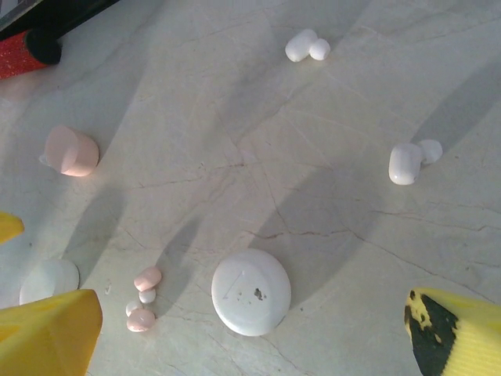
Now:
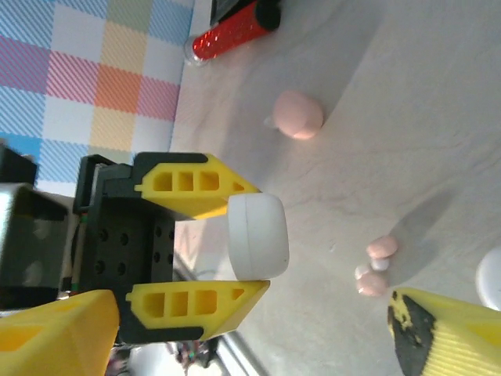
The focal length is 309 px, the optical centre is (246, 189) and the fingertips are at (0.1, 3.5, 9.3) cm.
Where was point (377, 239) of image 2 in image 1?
[142, 271]
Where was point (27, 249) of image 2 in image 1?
out of view
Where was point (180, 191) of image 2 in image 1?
out of view
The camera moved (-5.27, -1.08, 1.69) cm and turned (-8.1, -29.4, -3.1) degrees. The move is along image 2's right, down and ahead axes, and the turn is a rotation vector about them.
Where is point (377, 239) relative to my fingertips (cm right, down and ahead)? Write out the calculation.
Same point in image 1: (142, 271)
Lens distortion: small
Without the rotation = (142, 271) rotated by (8.1, 29.4, 3.1) degrees = (303, 222)
Disparity in x = 303 - 377 = -74 px
Pixels from centre = 303 - 246 = 57 px
Depth = (focal length * move right - pixels from centre * move ahead) / disparity = (309 * (-5.27) - 57 * 1.69) / (-74) = (-1628.43 - 96.33) / (-74) = -1724.76 / (-74) = 23.3 cm
Right of the camera = (x - centre x) * depth / focal length = (377 - 246) * 23.3 / 309 = 9.9 cm
Down from the camera = (y - centre y) * depth / focal length = (239 - 189) * 23.3 / 309 = 3.8 cm
Offset = (right, down, depth) - fingertips = (9.9, 3.8, 23.3) - (0.1, 3.5, 9.3) = (9.8, 0.3, 14.0) cm
Is that point where the fingertips would close? no
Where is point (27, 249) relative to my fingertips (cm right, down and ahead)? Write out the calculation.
Same point in image 1: out of view, so can't triangulate
Depth ~ 10.5 cm
Right of the camera ~ -7.6 cm
Down from the camera ~ 2.1 cm
Offset = (right, down, depth) - fingertips = (-7.6, 2.1, 10.5) - (0.1, 3.5, 9.3) = (-7.7, -1.4, 1.2) cm
Is that point where the fingertips would close? no
